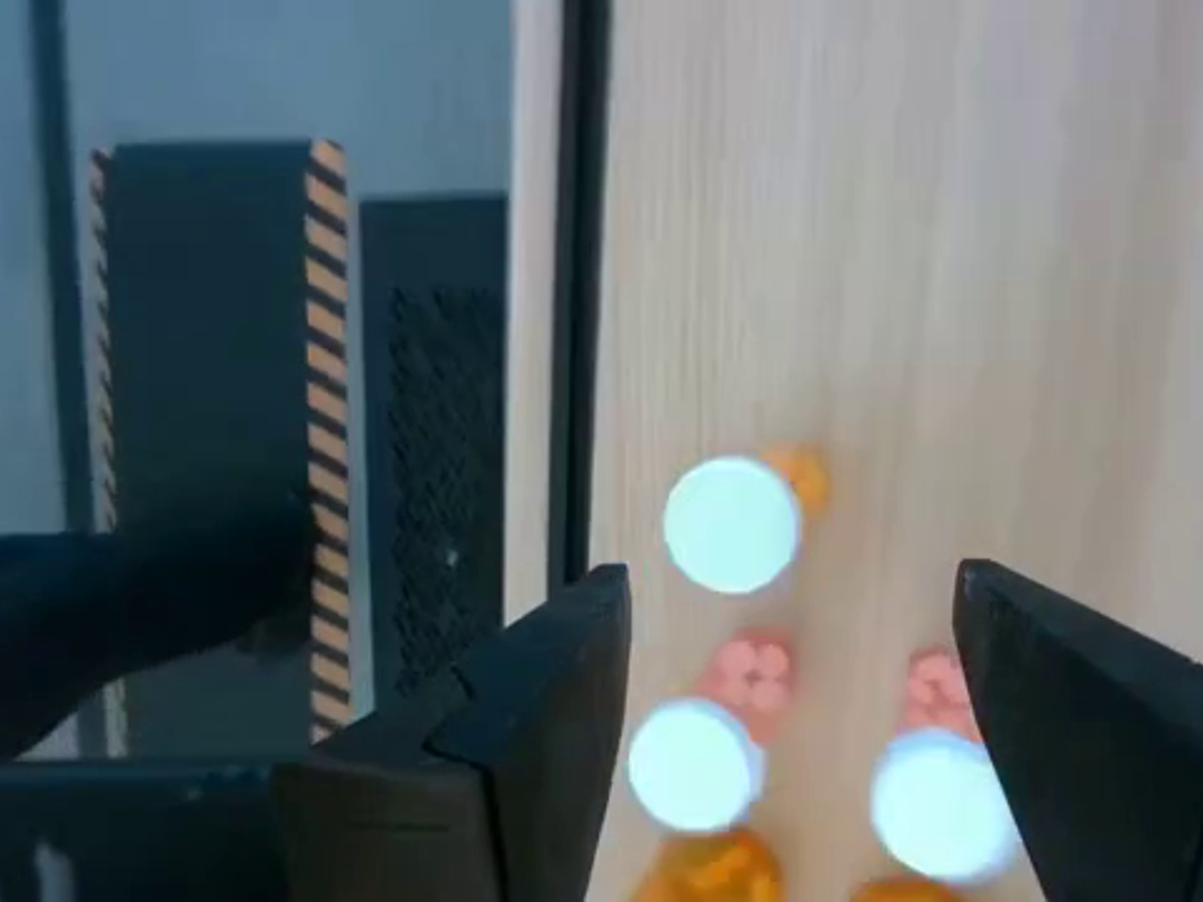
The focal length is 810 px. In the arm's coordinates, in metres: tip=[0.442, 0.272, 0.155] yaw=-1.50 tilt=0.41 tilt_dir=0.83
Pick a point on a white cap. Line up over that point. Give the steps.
White cap: pixel (735, 514)
Where the gripper would land: (875, 511)
Offset right in the image ≈ -0.021 m
Offset up in the image ≈ 0.005 m
Image right, in the arm's axes = (cos(yaw), sin(yaw)) = (cos(-1.50), sin(-1.50)) = (0.071, -0.997)
Image up, in the arm's axes = (-sin(yaw), cos(yaw)) = (0.997, 0.071)
Move = offset right × image right + offset up × image up = -0.021 × (0.071, -0.997) + 0.005 × (0.997, 0.071) = (0.003, 0.021) m
Target = tip + move = (0.442, 0.272) + (0.003, 0.021) = (0.445, 0.293) m
Distance to move = √(0.003² + 0.021²) = 0.021 m
Lined up already (within 0.02 m)? 0.021 ≥ 0.02, so no
